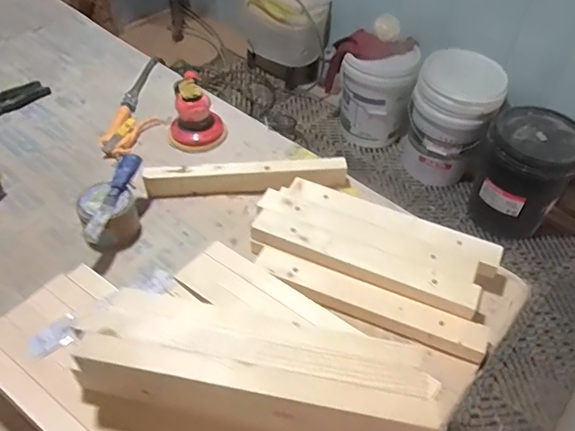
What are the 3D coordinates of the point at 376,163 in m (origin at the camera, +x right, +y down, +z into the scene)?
(0.374, -0.216, 2.112)

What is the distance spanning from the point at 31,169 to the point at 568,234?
179.1 cm

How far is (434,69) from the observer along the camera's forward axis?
1764 mm

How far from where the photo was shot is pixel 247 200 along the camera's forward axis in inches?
34.75

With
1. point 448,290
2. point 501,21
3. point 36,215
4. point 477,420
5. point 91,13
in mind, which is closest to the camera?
point 448,290

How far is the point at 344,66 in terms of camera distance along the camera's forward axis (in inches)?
80.70

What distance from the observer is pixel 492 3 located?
1.874 meters

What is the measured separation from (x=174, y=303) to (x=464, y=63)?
148.6 cm

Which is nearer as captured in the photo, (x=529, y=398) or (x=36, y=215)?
(x=36, y=215)

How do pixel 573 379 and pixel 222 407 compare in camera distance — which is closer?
pixel 222 407

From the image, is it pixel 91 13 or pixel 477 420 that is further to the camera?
pixel 91 13

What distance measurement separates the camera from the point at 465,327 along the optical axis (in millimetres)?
687

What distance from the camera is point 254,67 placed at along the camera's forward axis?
247.6 cm

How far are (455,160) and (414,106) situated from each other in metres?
0.269

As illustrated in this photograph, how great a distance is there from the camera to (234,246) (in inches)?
32.66

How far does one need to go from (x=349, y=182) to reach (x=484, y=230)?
1.117 metres

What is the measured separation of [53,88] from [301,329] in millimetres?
812

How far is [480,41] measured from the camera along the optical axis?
1980 millimetres

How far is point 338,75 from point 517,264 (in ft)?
3.322

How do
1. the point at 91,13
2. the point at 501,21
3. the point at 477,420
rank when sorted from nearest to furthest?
the point at 477,420 < the point at 501,21 < the point at 91,13

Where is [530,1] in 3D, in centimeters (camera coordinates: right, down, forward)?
(85.5, -75.1, 176.5)

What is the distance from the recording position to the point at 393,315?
0.709m

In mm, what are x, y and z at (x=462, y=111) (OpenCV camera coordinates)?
(629, -372, 1802)
